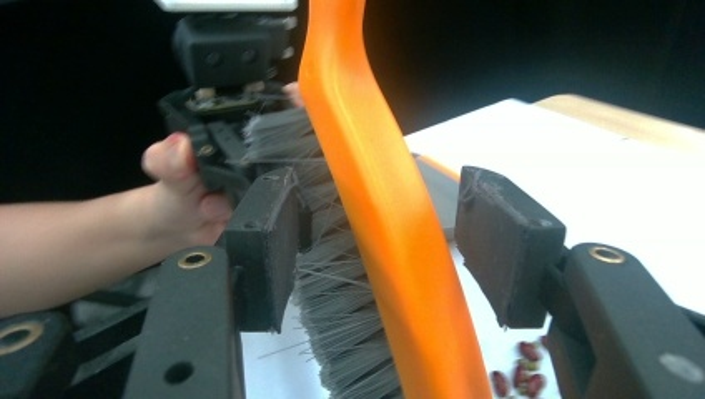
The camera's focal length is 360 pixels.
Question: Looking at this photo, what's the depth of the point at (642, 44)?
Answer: It's 42.5 inches away.

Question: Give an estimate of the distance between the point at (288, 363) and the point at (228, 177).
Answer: It comes to 7.1 inches.

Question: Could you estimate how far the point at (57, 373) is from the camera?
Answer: 2.1 inches.

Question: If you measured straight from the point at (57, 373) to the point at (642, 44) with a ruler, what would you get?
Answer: Just about 57.6 inches.

